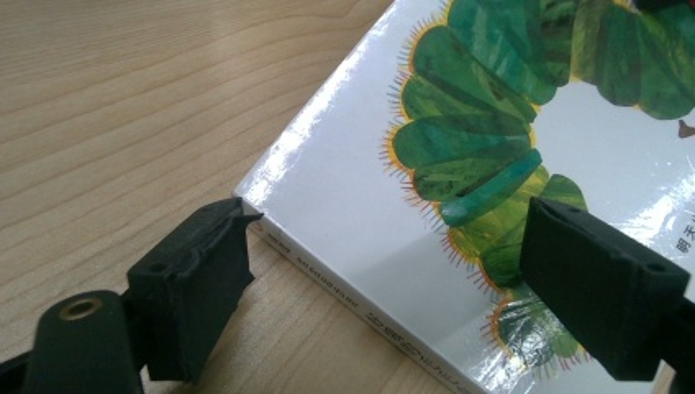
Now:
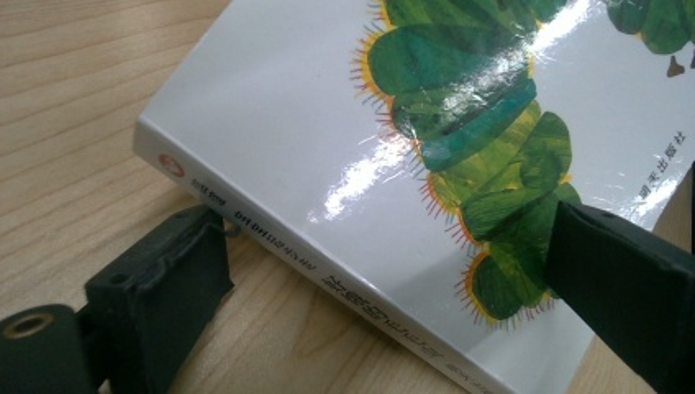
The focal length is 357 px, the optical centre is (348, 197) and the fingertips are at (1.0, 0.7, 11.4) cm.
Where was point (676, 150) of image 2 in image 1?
out of view
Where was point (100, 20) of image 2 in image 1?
[206, 48]
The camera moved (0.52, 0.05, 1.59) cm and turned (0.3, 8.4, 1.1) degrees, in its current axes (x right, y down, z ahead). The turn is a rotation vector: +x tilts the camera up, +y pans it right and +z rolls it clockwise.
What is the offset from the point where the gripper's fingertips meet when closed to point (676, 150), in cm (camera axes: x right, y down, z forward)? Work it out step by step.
Same point in image 1: out of view, so can't triangulate
Depth by eye ~ 11.3 cm
Right of the camera = (x - centre x) * depth / focal length = (676 - 348) * 11.3 / 357 = 10.4 cm
Down from the camera = (y - centre y) * depth / focal length = (150 - 197) * 11.3 / 357 = -1.5 cm
Offset = (right, down, depth) - fingertips = (10.4, -1.5, 11.3) - (1.0, 0.7, 11.4) = (9.4, -2.2, -0.1) cm
Between the fingers? no
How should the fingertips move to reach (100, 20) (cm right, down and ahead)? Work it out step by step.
Same point in image 1: (206, 48)
Lens distortion: small
Without the rotation = (206, 48) rotated by (-0.3, -8.4, -1.1) degrees = (138, 43)
Parallax in x = 138 - 100 = 38 px
Pixels from centre = 138 - 348 = -210 px
Depth = (focal length * move right - pixels from centre * move ahead) / parallax = (357 * 0.52 - (-210) * 1.59) / 38 = (185.64 - (-333.9)) / 38 = 519.54 / 38 = 13.7 cm
Right of the camera = (x - centre x) * depth / focal length = (100 - 348) * 13.7 / 357 = -9.5 cm
Down from the camera = (y - centre y) * depth / focal length = (20 - 197) * 13.7 / 357 = -6.8 cm
Offset = (right, down, depth) - fingertips = (-9.5, -6.8, 13.7) - (1.0, 0.7, 11.4) = (-10.5, -7.5, 2.3) cm
Between the fingers? no
